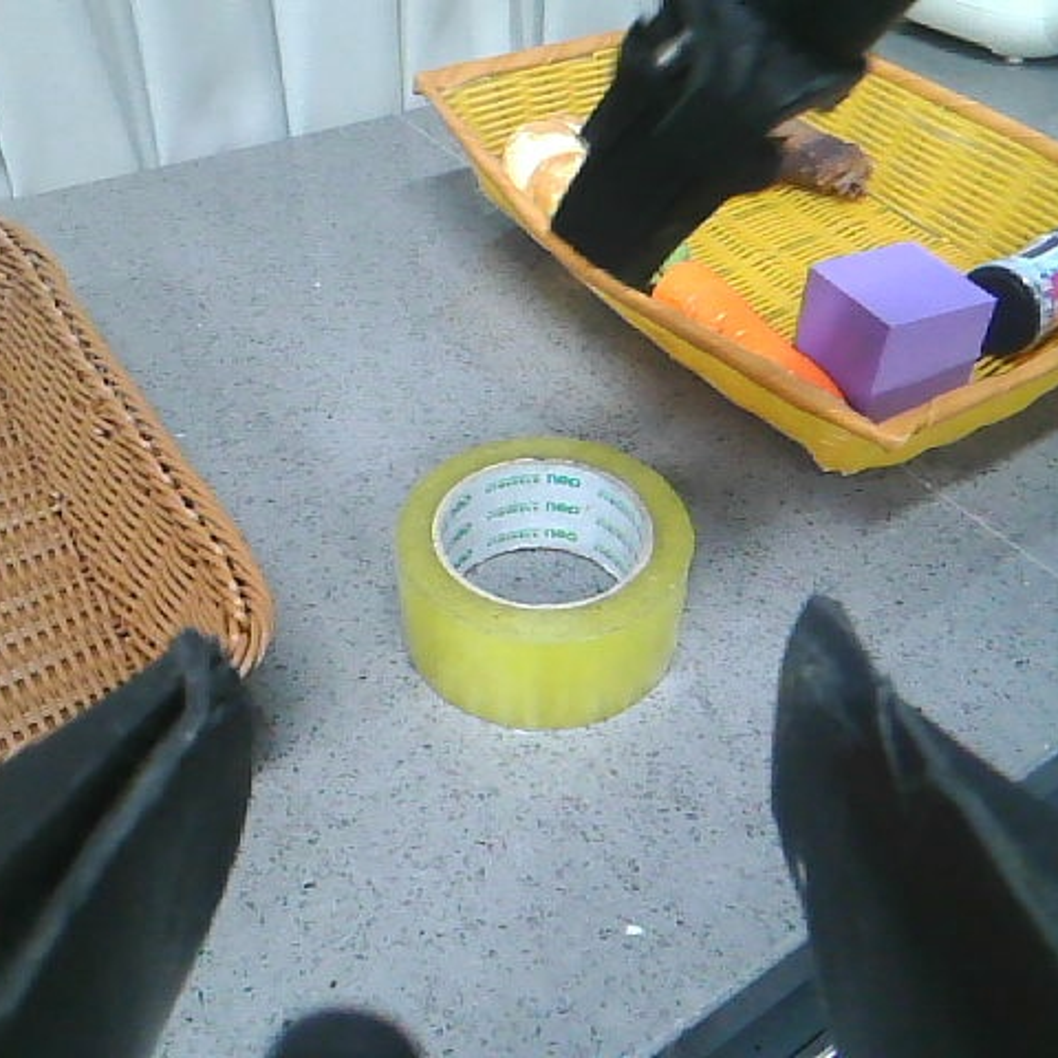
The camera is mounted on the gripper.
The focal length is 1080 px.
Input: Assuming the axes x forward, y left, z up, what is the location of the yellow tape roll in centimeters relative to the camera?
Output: (36.7, 0.6, -6.2)
